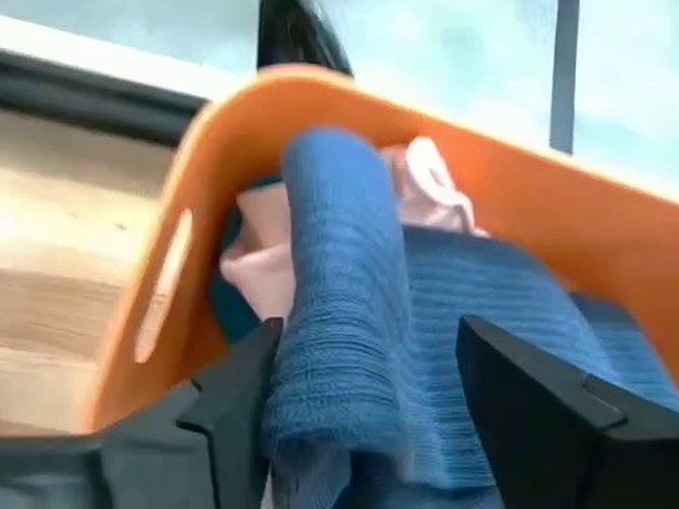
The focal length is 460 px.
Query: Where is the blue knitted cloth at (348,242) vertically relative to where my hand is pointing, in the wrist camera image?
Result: 2 centimeters up
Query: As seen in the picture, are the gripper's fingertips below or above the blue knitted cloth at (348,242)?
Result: Below
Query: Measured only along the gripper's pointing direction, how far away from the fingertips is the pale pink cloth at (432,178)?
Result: 5 centimeters
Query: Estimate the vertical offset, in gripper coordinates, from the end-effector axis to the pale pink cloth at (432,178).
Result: 3 centimeters up
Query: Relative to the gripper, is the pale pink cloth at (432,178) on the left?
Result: No
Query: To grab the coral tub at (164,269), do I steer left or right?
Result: Left
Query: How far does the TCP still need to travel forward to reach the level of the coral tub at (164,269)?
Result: 3 centimeters
